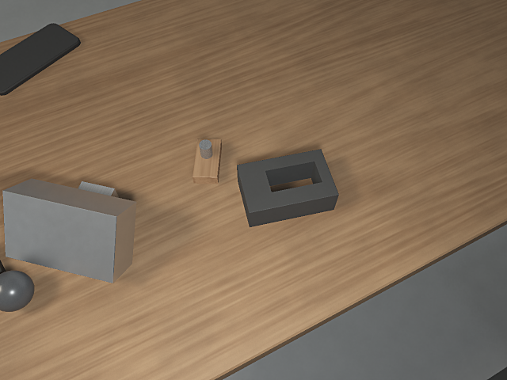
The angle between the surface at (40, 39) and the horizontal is 0 degrees.
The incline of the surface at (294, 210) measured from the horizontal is 90 degrees.
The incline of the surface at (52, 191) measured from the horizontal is 40 degrees.
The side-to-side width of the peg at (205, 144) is 1.6 cm.
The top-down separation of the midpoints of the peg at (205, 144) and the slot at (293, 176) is 11.8 cm.
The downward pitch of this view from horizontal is 59 degrees.
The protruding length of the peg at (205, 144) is 2.0 cm.
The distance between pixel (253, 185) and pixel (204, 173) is 7.2 cm.
